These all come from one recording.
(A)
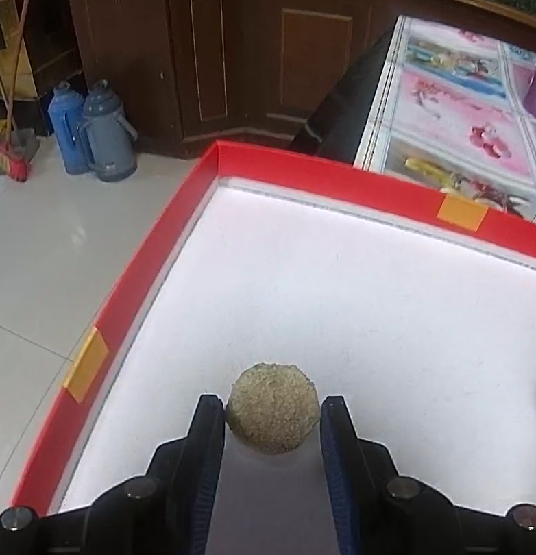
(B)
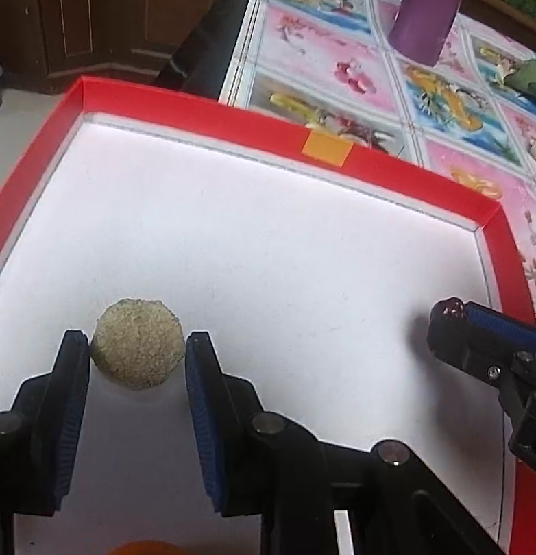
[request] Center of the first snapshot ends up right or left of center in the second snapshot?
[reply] left
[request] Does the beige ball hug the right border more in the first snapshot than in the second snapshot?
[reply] yes
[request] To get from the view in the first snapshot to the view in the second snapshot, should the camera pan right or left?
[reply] right
